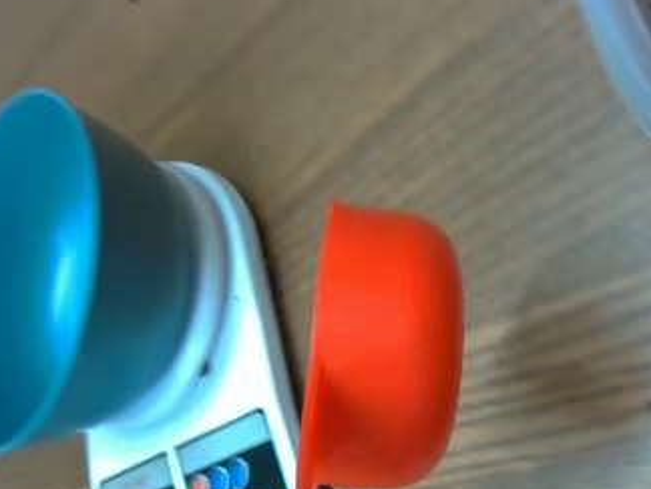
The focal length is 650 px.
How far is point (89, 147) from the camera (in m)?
0.26
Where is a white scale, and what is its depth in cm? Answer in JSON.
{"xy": [193, 453], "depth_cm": 32.3}
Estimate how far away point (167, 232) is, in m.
0.29
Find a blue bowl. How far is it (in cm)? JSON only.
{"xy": [67, 242], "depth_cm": 37.6}
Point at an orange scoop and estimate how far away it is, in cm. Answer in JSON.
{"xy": [384, 369], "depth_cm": 12.5}
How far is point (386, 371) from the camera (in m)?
0.12
